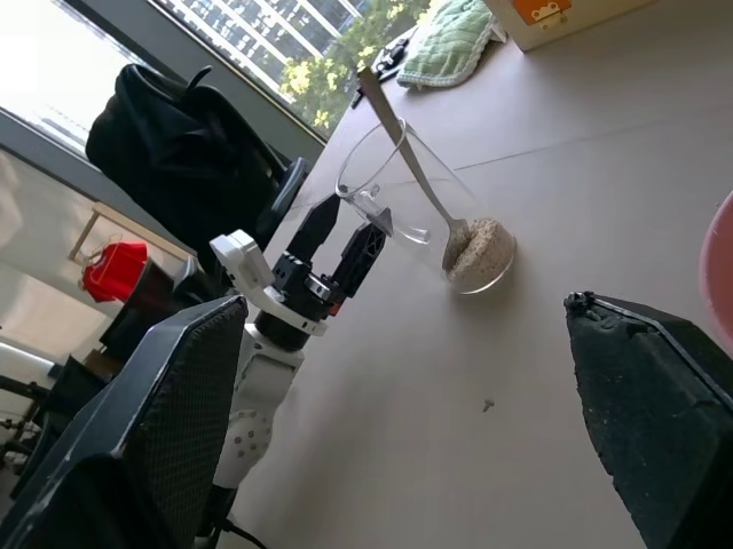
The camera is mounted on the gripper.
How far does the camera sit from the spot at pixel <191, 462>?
about 7.0 cm

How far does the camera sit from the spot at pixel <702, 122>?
about 26.4 cm

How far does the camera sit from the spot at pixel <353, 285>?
about 35.3 cm

